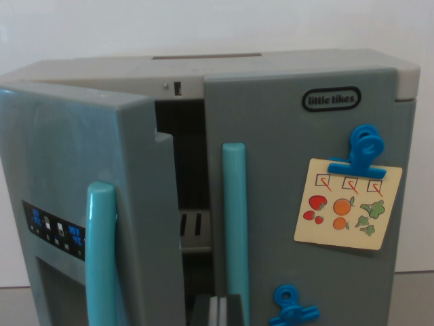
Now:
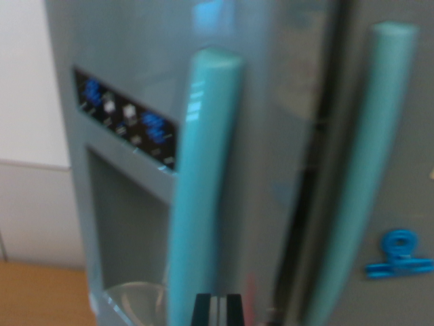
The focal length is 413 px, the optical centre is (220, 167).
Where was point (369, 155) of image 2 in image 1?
[236, 232]
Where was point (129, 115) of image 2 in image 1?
[59, 231]
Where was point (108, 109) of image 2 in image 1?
[46, 228]
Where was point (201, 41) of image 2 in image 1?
[91, 177]
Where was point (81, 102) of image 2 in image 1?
[29, 226]
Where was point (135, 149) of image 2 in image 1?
[67, 254]
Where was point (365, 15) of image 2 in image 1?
[213, 141]
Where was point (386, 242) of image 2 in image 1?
[278, 297]
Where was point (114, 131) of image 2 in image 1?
[53, 243]
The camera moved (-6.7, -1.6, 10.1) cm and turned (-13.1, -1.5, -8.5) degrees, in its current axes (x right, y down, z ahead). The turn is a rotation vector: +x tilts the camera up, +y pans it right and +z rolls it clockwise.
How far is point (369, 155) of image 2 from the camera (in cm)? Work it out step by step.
Same point in image 1: (236, 232)
Lens distortion: small
Without the rotation = (236, 232) rotated by (13.1, 1.5, 8.5) degrees = (244, 140)
Parallax in x = 244 − 369 = -125 px
Pixels from centre = 244 − 220 = 24 px
Depth = (focal length × move right − pixels from centre × move ahead) / parallax = (413 × (-6.7) − 24 × 10.1) / (-125) = (-2767.1 − 242.4) / (-125) = -3009.5 / (-125) = 24.1 cm
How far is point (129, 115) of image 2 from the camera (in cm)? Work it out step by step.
Same point in image 1: (59, 231)
Lens distortion: small
Without the rotation = (59, 231) rotated by (13.1, 1.5, 8.5) degrees = (71, 113)
Parallax in x = 71 − 129 = -58 px
Pixels from centre = 71 − 220 = -149 px
Depth = (focal length × move right − pixels from centre × move ahead) / parallax = (413 × (-6.7) − (-149) × 10.1) / (-58) = (-2767.1 − (-1504.9)) / (-58) = -1262.2 / (-58) = 21.8 cm
